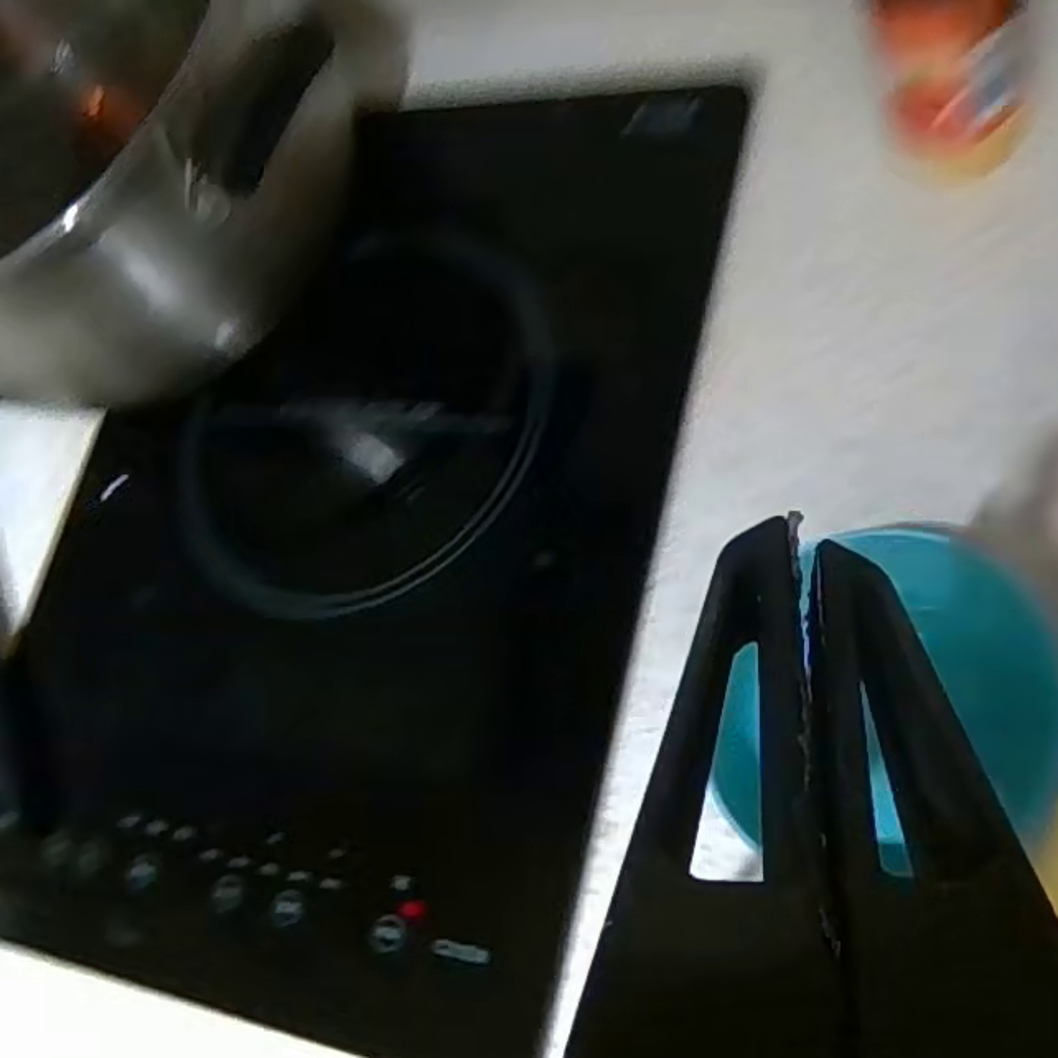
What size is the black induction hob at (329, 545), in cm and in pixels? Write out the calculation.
Real size ~ 40.8 cm
Edges: (225, 1010), (428, 110)
Size in the image = sqrt((428 - 225)**2 + (1010 - 110)**2) = 923 px
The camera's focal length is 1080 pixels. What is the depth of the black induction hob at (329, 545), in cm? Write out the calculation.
Distance from the camera = focal length * real size / size in the image = 1080 * 40.8 / 923 = 47.7 cm
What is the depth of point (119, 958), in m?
0.422
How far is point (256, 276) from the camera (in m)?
0.436
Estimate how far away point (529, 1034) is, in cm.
36.6
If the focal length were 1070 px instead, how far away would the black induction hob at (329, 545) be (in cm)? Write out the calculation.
Distance from the camera = focal length * real size / size in the image = 1070 * 40.8 / 923 = 47.3 cm
